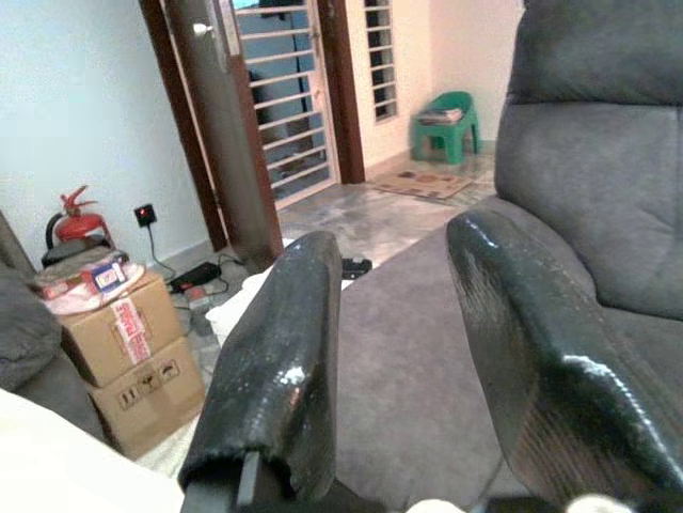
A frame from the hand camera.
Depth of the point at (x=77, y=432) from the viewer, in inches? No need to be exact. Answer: The depth is 8 in.
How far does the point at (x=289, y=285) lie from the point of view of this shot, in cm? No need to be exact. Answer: Depth: 7 cm.
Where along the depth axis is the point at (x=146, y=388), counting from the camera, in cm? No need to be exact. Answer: Looks like 109 cm.
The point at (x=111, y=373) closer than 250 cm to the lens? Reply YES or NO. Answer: YES.
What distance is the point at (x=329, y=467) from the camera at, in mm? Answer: 66 mm.
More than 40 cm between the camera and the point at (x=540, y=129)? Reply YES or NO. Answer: YES.
